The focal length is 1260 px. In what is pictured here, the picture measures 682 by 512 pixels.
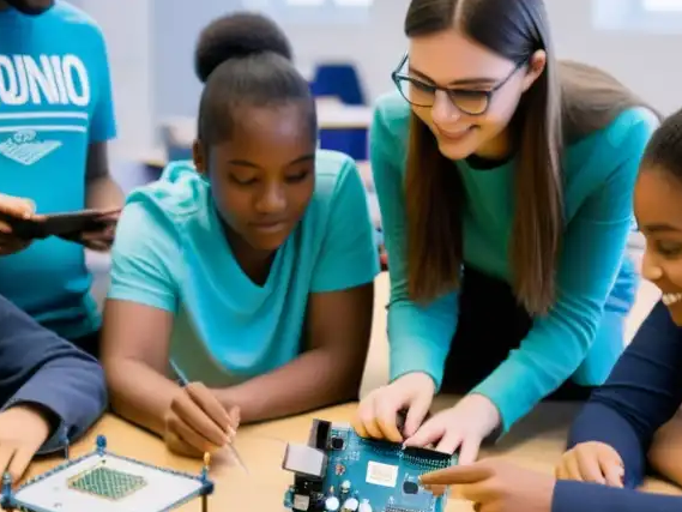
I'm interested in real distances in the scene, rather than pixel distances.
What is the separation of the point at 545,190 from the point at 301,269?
44cm

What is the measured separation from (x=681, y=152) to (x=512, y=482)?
443mm

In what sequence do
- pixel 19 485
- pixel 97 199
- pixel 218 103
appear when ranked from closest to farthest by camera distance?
pixel 19 485, pixel 218 103, pixel 97 199

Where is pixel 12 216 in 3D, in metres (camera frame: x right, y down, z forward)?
(-0.52, -0.06, 1.99)

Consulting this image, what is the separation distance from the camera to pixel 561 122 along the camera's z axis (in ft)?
6.08

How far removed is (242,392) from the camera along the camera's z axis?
6.25 feet

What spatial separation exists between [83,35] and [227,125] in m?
0.54

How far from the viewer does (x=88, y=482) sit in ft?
4.71

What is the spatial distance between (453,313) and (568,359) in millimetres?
211

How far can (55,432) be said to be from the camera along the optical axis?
1769 millimetres

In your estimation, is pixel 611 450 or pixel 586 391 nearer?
pixel 611 450

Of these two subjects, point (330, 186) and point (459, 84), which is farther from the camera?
point (330, 186)

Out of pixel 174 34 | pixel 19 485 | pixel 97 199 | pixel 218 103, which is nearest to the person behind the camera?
pixel 19 485

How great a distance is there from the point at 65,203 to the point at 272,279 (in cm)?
45

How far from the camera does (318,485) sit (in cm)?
156

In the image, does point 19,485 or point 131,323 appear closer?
point 19,485

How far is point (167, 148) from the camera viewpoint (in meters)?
6.38

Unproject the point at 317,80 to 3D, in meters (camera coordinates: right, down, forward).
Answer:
(-0.15, -1.07, 7.67)

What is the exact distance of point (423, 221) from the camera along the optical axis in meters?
1.95

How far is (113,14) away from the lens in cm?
888

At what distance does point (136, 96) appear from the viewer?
8.96 m

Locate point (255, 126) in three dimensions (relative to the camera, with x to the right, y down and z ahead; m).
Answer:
(-0.13, -0.19, 1.88)

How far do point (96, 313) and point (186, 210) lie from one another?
0.42m
